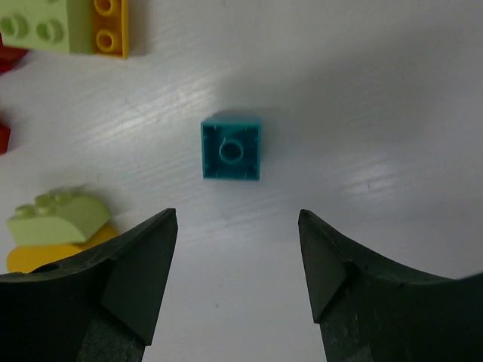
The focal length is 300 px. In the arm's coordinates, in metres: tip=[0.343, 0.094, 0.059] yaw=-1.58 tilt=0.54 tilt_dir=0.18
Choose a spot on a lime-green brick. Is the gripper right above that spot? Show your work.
Lime-green brick: at (64, 216)
Going straight down, the gripper lands at: (247, 186)
Offset right in the picture ≈ -0.105 m
Offset up in the picture ≈ -0.011 m
Picture right, in the arm's axes = (cos(yaw), sin(yaw)) = (cos(-1.58), sin(-1.58)) = (-0.009, -1.000)
Picture up, in the arm's axes = (-sin(yaw), cos(yaw)) = (1.000, -0.009)
Move = offset right · picture right + offset up · picture up = -0.105 · (-0.009, -1.000) + (-0.011) · (1.000, -0.009) = (-0.010, 0.105) m
Target = tip + move = (0.343, 0.094) + (-0.010, 0.105) = (0.333, 0.199) m
Distance to move = √((-0.010)² + 0.105²) = 0.105 m
Lined up (within 0.02 m)? 0.105 ≥ 0.02, so no
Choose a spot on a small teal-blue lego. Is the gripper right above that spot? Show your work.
Small teal-blue lego: at (230, 139)
Going straight down, the gripper lands at: (247, 186)
Offset right in the picture ≈ -0.005 m
Offset up in the picture ≈ 0.036 m
Picture right, in the arm's axes = (cos(yaw), sin(yaw)) = (cos(-1.58), sin(-1.58)) = (-0.009, -1.000)
Picture up, in the arm's axes = (-sin(yaw), cos(yaw)) = (1.000, -0.009)
Move = offset right · picture right + offset up · picture up = -0.005 · (-0.009, -1.000) + 0.036 · (1.000, -0.009) = (0.036, 0.005) m
Target = tip + move = (0.343, 0.094) + (0.036, 0.005) = (0.379, 0.099) m
Distance to move = √(0.036² + 0.005²) = 0.036 m
Lined up (within 0.02 m)? 0.036 ≥ 0.02, so no
